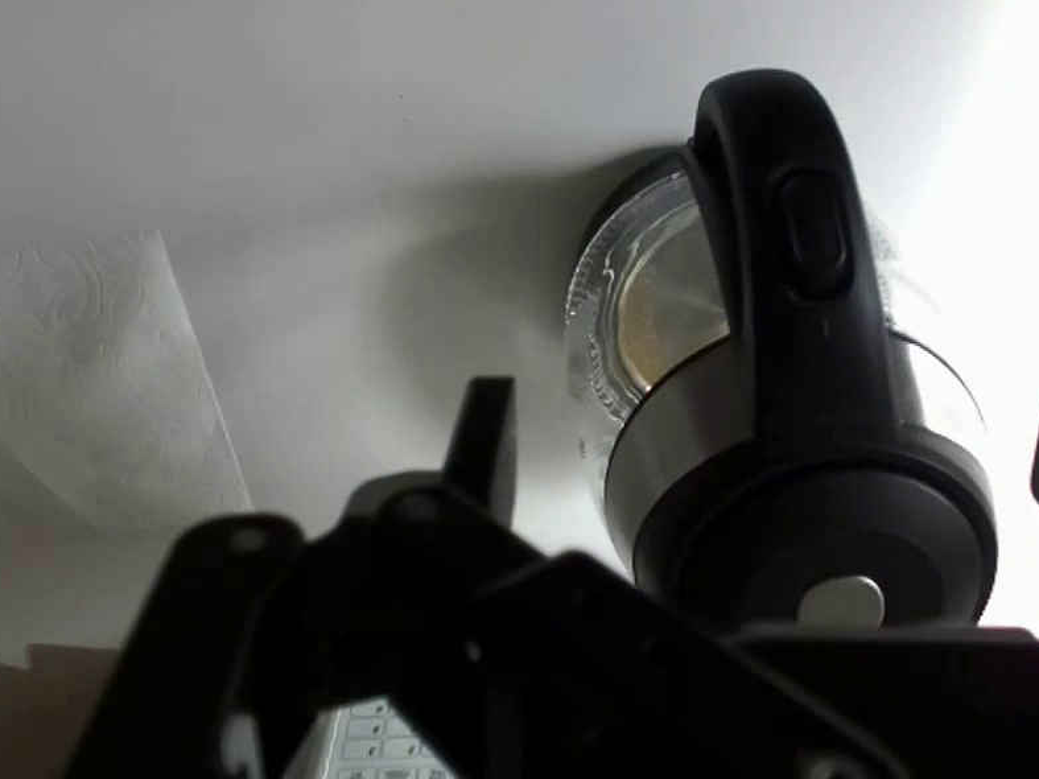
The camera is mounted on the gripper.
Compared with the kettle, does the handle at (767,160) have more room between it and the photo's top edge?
No.
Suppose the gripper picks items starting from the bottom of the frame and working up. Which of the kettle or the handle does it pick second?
The handle.
